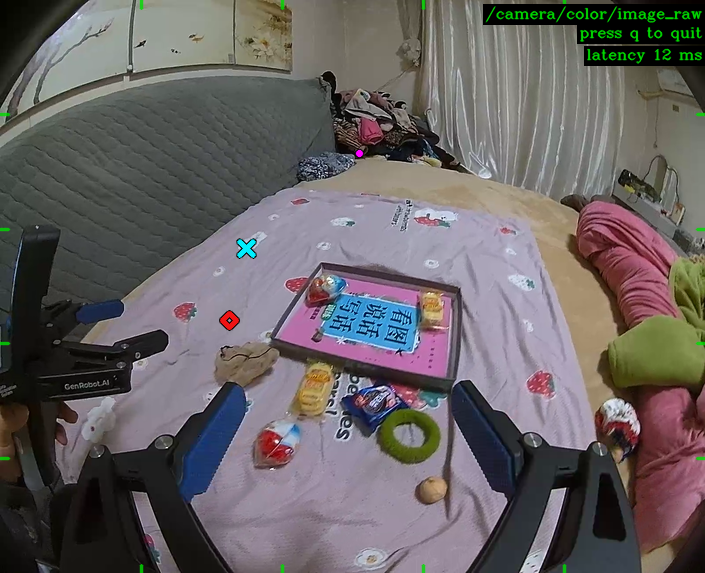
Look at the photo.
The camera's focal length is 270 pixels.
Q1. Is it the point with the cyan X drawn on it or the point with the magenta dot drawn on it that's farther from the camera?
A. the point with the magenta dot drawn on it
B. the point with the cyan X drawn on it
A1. A

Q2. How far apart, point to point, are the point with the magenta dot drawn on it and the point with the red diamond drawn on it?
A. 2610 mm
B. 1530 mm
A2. B

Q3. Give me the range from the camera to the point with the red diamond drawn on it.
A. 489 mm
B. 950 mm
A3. A

